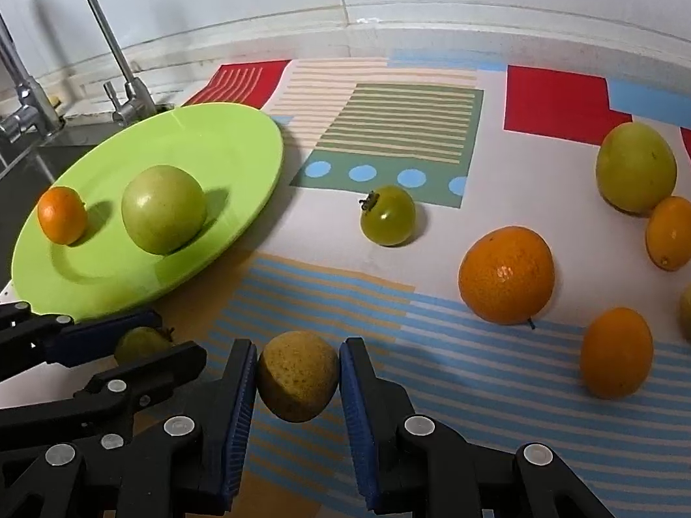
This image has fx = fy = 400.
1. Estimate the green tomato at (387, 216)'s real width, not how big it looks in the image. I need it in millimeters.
~27 millimeters.
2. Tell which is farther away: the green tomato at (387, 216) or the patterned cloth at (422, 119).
The patterned cloth.
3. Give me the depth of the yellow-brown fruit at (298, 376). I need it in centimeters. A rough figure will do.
~11 centimeters.
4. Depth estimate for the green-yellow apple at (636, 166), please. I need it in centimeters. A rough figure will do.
~15 centimeters.
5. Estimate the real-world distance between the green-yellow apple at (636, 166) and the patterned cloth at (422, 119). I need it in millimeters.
~157 millimeters.
